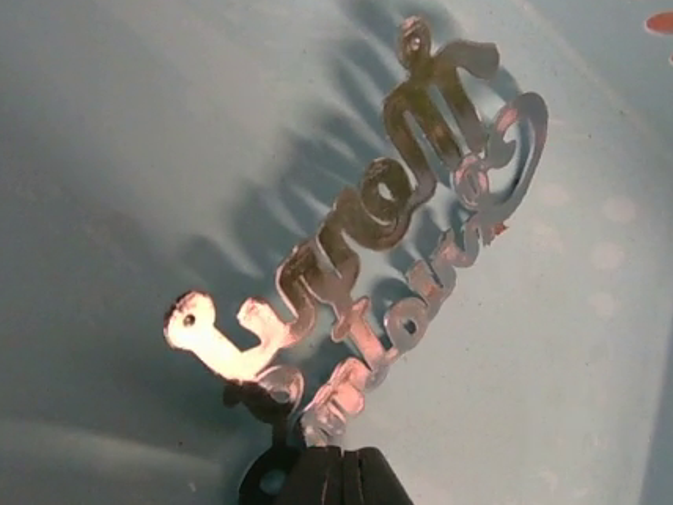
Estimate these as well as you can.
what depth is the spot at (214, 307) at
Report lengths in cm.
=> 8 centimeters.
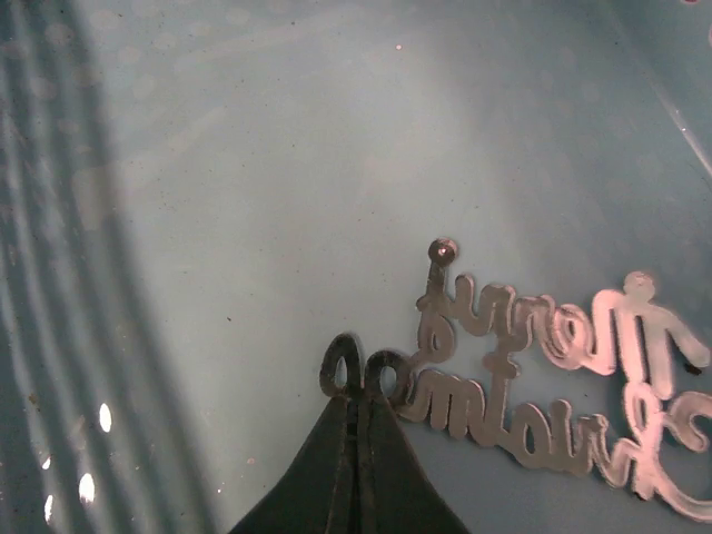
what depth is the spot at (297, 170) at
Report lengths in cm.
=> 11 centimeters.
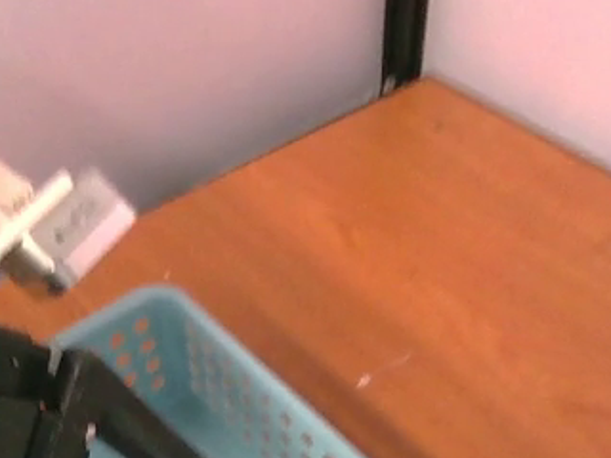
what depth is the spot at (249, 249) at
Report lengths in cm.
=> 54 centimeters.
